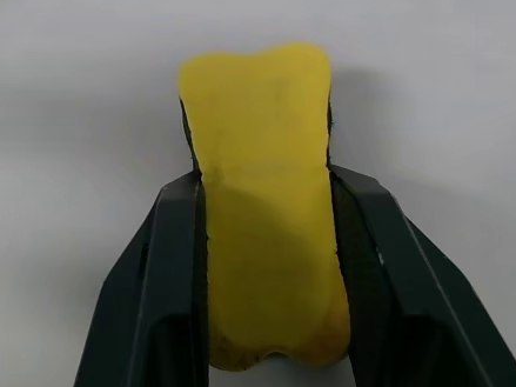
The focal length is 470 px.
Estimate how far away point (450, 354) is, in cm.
6.1
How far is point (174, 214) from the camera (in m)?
0.079
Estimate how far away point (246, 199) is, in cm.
9.0
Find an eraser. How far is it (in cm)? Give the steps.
Location: (263, 204)
Edge pixels: (252, 53), (276, 352)
Apparent span = √((276 − 252)² + (352 − 53)²) = 300 px
Real span ≈ 6.2 cm
Depth = focal length × real span / apparent span = 470 × 6.2 / 300 = 9.7 cm
